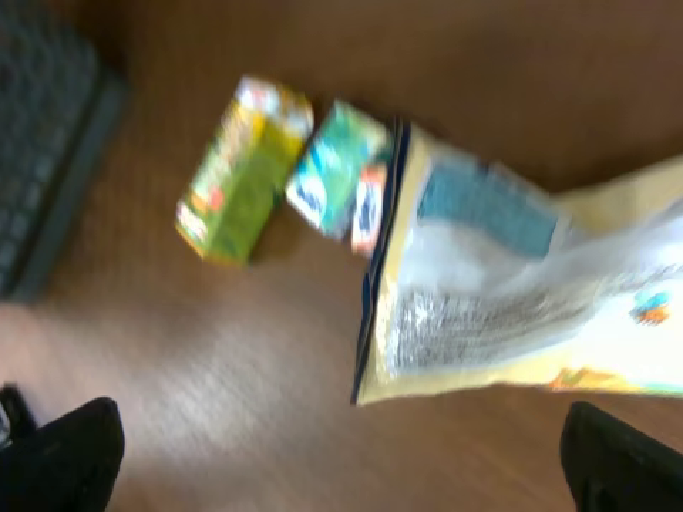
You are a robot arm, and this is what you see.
the teal packet observed depth = 294mm.
the teal packet long side = 77mm.
